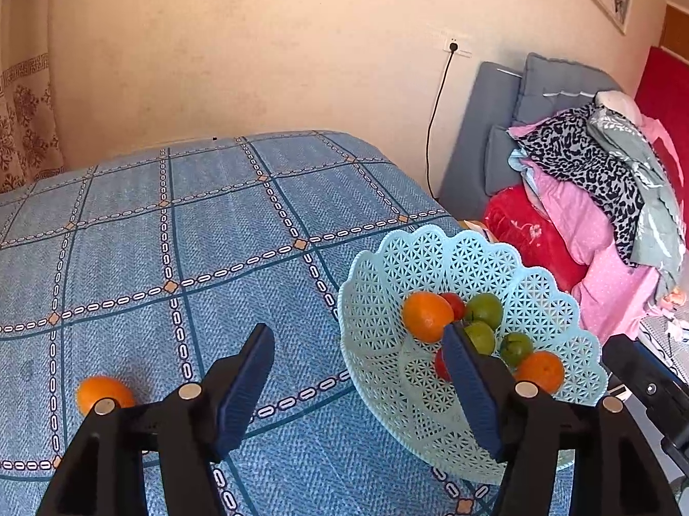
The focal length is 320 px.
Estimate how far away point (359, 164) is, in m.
0.426
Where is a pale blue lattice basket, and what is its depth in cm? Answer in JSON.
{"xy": [391, 367], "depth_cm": 21.5}
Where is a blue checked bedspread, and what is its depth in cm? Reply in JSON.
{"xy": [139, 269], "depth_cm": 23.9}
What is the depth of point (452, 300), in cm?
24.9
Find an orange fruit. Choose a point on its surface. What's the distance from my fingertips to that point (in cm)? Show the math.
Where the fingertips would meet: pixel (357, 328), depth ≈ 13.1 cm
Orange fruit: pixel (425, 313), depth ≈ 22.3 cm
Forward = object depth - fingertip depth = 22.3 - 13.1 = 9.2 cm
Right of the fingertips ≈ 5.0 cm
Down from the fingertips ≈ 1.4 cm
Straight-line distance = √(forward² + right² + down²) = √(9.2² + 5.0² + 1.4²) = 10.6 cm
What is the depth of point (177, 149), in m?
0.413
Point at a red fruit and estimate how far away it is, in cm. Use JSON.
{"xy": [457, 304], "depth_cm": 24.8}
